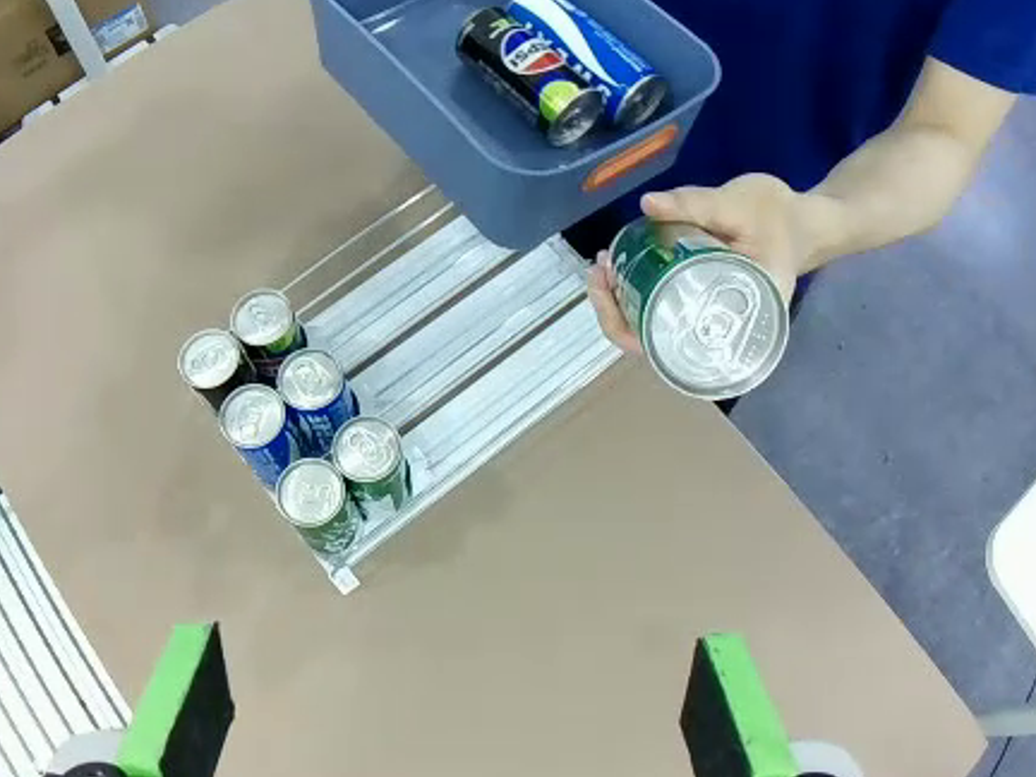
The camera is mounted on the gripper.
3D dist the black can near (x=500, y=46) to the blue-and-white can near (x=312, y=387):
29.0 cm
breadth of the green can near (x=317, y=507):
4.8 cm
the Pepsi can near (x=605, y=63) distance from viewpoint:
57.8 cm
